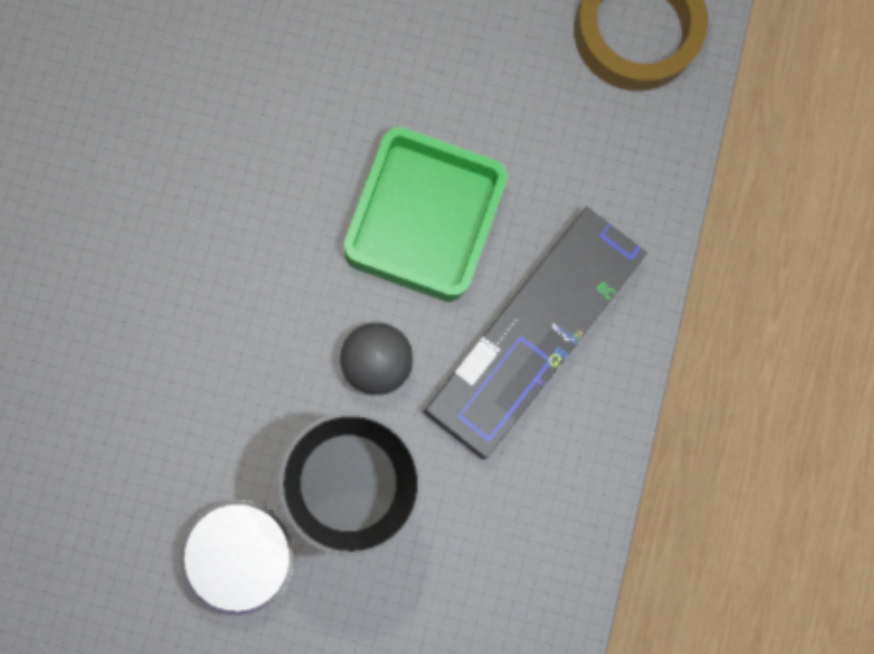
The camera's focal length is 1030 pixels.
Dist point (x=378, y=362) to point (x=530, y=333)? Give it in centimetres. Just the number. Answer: 12.3
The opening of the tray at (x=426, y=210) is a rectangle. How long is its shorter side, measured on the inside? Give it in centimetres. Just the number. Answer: 8.9
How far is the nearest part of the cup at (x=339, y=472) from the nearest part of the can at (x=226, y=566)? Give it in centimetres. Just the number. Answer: 1.6
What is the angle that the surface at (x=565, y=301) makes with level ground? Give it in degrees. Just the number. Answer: 0
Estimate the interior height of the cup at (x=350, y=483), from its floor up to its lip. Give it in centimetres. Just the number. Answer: 12.7
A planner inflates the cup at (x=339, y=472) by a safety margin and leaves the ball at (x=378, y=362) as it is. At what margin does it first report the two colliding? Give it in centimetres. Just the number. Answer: 2.7
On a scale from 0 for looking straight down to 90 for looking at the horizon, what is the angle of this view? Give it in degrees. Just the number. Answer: 10
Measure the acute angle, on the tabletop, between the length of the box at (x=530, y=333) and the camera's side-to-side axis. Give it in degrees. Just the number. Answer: 52
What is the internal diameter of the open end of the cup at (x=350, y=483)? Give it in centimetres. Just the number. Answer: 8.9
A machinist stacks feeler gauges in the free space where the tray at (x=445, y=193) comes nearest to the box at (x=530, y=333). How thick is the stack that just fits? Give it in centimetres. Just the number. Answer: 3.3
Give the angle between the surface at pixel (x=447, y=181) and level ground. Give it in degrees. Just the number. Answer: 0
